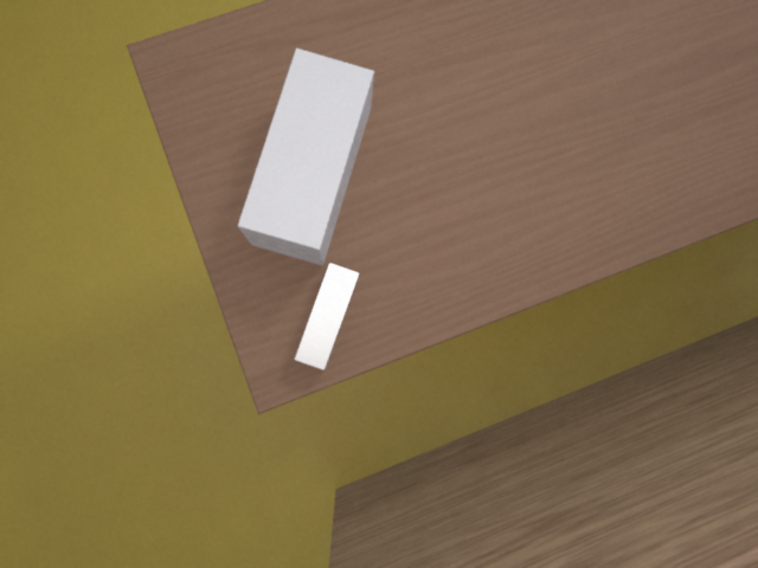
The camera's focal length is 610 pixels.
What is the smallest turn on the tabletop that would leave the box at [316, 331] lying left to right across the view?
Roughly 71°
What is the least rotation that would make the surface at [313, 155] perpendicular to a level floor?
Roughly 90°
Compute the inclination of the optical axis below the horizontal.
Roughly 81°
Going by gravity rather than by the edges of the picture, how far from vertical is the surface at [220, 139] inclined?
Roughly 90°
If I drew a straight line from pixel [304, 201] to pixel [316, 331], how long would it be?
Roughly 155 mm
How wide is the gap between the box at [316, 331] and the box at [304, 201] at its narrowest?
Roughly 9 mm
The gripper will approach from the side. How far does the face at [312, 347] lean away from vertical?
Roughly 90°
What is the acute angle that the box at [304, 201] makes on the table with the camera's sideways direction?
Roughly 74°
